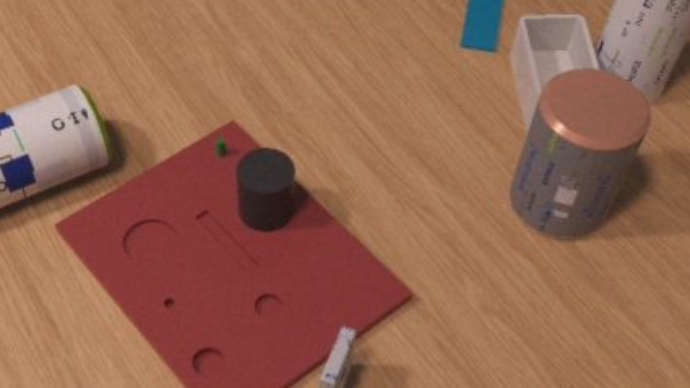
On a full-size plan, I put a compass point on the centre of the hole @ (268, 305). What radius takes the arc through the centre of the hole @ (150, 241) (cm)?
10.3
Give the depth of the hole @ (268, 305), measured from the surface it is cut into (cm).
0.6
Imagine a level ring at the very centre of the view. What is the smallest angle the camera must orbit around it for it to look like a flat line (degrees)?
52
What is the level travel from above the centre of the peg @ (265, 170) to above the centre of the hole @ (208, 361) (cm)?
13.6
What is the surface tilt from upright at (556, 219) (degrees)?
0
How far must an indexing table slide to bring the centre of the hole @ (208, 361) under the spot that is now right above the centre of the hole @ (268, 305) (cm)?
6.1
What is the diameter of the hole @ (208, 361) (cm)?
2.2
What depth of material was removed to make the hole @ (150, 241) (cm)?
0.4
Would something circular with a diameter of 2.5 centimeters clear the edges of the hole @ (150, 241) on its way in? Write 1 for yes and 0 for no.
1
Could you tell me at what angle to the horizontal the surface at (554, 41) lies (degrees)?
90
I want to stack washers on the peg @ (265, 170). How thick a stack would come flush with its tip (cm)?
4.6
